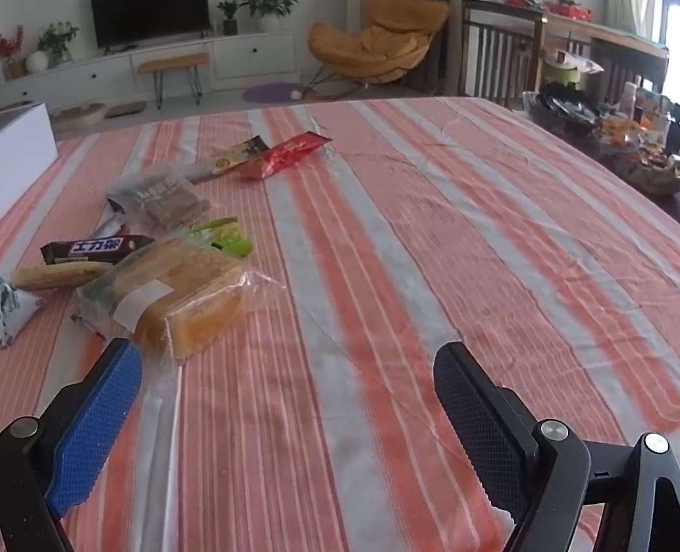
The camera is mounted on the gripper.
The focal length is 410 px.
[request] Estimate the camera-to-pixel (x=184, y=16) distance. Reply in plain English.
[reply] Estimated at 7.5 ft.
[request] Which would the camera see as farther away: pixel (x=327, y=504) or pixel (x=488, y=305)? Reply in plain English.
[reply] Probably pixel (x=488, y=305).
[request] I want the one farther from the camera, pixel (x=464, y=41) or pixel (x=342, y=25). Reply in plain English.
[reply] It's pixel (x=342, y=25).
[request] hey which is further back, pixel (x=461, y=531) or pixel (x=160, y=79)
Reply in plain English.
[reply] That's pixel (x=160, y=79).
